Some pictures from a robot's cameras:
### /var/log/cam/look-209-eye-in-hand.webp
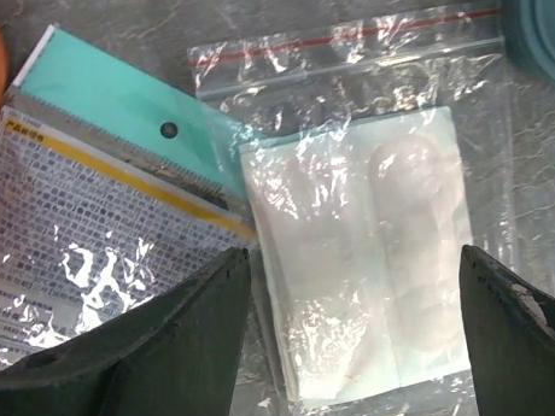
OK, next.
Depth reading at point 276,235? approximately 0.163 metres
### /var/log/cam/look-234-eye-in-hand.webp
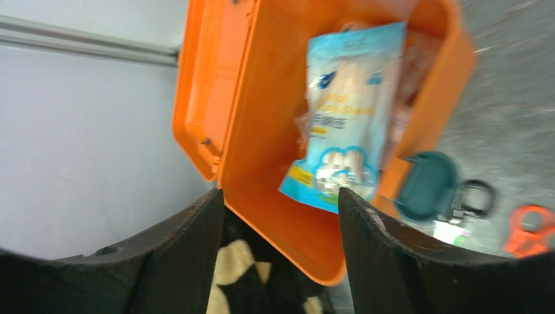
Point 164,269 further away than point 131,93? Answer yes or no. no
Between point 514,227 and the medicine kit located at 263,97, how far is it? approximately 0.252 metres
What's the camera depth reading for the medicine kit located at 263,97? approximately 0.287 metres
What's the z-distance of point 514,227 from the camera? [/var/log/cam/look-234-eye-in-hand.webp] approximately 0.238 metres
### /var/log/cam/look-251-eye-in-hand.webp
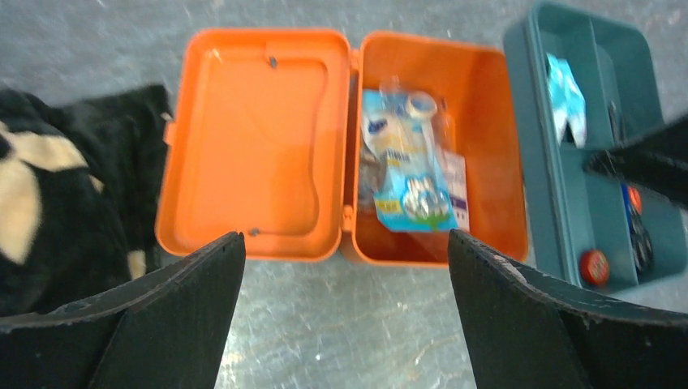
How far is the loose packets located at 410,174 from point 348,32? approximately 0.232 metres
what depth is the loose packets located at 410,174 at approximately 0.364 metres
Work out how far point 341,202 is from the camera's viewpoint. approximately 0.295 metres
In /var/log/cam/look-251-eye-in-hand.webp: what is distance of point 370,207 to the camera approximately 0.404 metres
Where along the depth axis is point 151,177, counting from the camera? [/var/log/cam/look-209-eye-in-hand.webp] approximately 0.157 metres
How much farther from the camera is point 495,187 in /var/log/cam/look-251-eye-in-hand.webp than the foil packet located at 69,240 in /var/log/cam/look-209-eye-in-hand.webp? 0.206 metres
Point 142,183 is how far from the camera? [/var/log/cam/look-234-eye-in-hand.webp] approximately 0.508 metres
